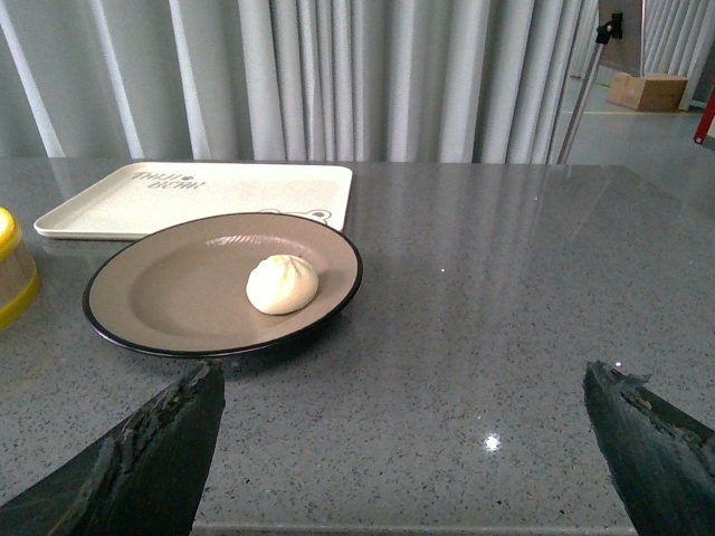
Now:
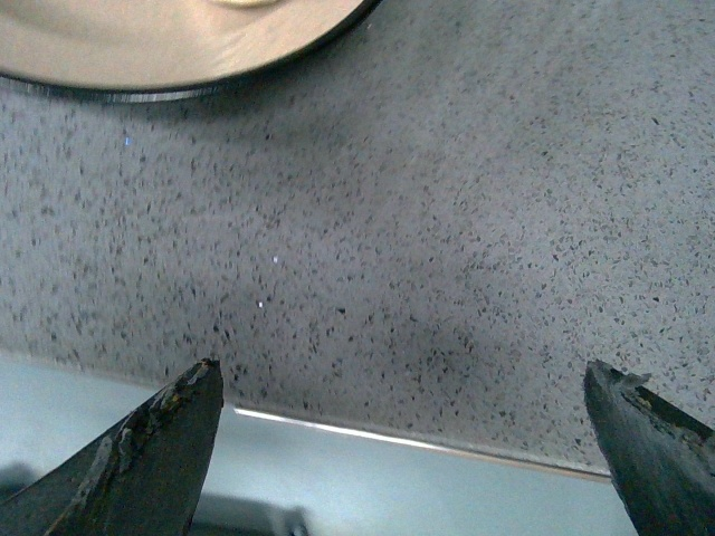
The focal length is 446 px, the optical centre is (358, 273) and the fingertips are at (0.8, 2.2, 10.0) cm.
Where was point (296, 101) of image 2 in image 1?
[319, 355]
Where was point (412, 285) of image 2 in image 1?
[413, 437]
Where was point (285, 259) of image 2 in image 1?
[329, 436]
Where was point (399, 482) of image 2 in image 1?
out of view
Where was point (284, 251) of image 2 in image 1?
[327, 432]
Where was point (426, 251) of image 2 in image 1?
[415, 416]
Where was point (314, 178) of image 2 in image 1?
[337, 391]
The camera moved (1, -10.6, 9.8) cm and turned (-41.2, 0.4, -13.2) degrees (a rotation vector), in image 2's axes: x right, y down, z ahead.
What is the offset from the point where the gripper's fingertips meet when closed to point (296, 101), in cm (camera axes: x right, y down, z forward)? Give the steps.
Same point in image 1: (319, 355)
Lens distortion: small
Corrected for the turn = (319, 355) rotated by (41.2, -0.4, 13.2) degrees = (331, -4)
Shift in y = -4 - 101 = -105 px
Pixels from centre = -4 - 273 = -277 px
Depth = (focal length * move down - pixels from centre * move ahead) / shift = (446 * (-10.6) - (-277) * 9.8) / (-105) = (-4727.6 - (-2714.6)) / (-105) = -2013 / (-105) = 19.2 cm
Right of the camera = (x - centre x) * depth / focal length = (296 - 358) * 19.2 / 446 = -2.7 cm
Down from the camera = (y - centre y) * depth / focal length = (101 - 273) * 19.2 / 446 = -7.4 cm
Offset = (right, down, depth) - fingertips = (-2.7, -7.4, 19.2) - (0.8, 2.2, 10.0) = (-3.5, -9.6, 9.2) cm
Between the fingers? no
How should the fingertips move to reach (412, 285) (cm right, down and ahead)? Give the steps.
Same point in image 1: (413, 437)
Lens distortion: small
Corrected for the turn = (413, 437) rotated by (41.2, -0.4, 13.2) degrees = (409, 113)
Shift in y = 113 - 285 = -172 px
Pixels from centre = 113 - 273 = -160 px
Depth = (focal length * move down - pixels from centre * move ahead) / shift = (446 * (-10.6) - (-160) * 9.8) / (-172) = (-4727.6 - (-1568)) / (-172) = -3159.6 / (-172) = 18.4 cm
Right of the camera = (x - centre x) * depth / focal length = (412 - 358) * 18.4 / 446 = 2.2 cm
Down from the camera = (y - centre y) * depth / focal length = (285 - 273) * 18.4 / 446 = 0.5 cm
Offset = (right, down, depth) - fingertips = (2.2, 0.5, 18.4) - (0.8, 2.2, 10.0) = (1.4, -1.7, 8.4) cm
Between the fingers? no
